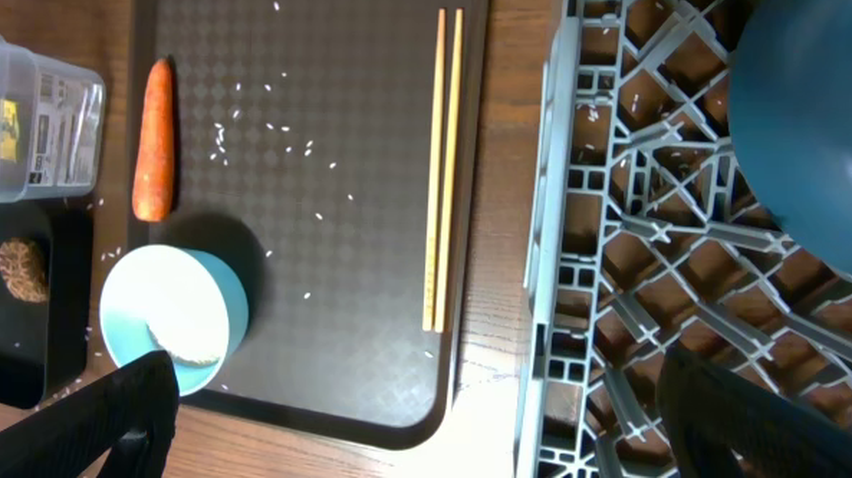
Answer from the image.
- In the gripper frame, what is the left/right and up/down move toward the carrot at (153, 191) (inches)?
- It's 8.8 inches left and 2.7 inches down.
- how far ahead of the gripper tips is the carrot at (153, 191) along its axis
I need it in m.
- 0.283 metres or so.
